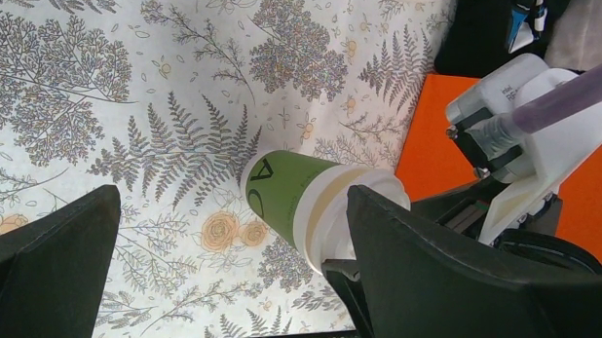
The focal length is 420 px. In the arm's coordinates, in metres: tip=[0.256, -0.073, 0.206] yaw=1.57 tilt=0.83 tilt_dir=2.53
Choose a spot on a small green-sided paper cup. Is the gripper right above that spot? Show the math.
Small green-sided paper cup: at (281, 172)
Spot straight below the gripper: (98, 110)
Error right in the picture ≈ 0.129 m
Error up in the picture ≈ -0.055 m
Picture right, in the arm's axes = (cos(yaw), sin(yaw)) = (cos(1.57), sin(1.57)) = (0.001, 1.000)
Picture up, in the arm's axes = (-sin(yaw), cos(yaw)) = (-1.000, 0.001)
Move = error right · picture right + error up · picture up = 0.129 · (0.001, 1.000) + (-0.055) · (-1.000, 0.001) = (0.055, 0.129) m
Target = tip + move = (0.256, -0.073) + (0.055, 0.129) = (0.311, 0.056) m
Length of the move = √(0.055² + 0.129²) = 0.140 m
Lined up (within 0.02 m)? 0.140 ≥ 0.02, so no
